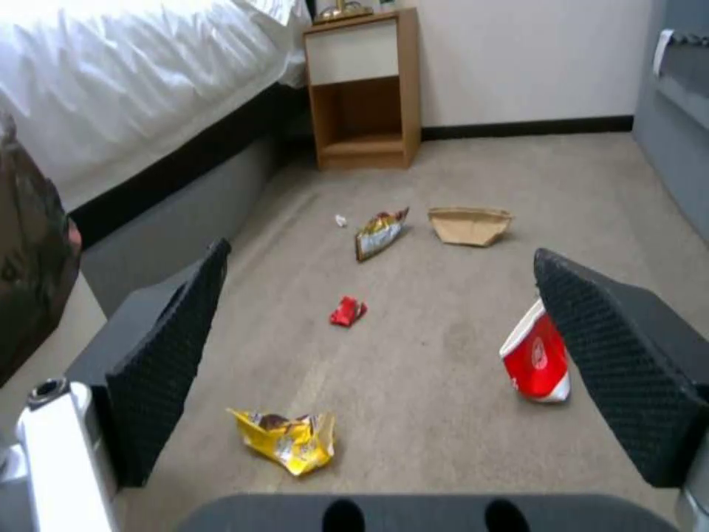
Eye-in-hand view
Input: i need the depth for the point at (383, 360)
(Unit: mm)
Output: I'd estimate 671 millimeters.
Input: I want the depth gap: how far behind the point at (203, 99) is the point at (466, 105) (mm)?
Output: Close to 585 millimeters.
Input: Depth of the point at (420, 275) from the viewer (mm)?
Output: Estimated at 862 millimeters.
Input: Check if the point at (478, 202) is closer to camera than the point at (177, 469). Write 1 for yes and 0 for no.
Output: 0
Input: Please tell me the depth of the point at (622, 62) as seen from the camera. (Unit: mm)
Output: It's roughly 1301 millimeters from the lens.
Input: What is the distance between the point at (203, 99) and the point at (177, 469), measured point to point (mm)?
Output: I'd say 705 millimeters.
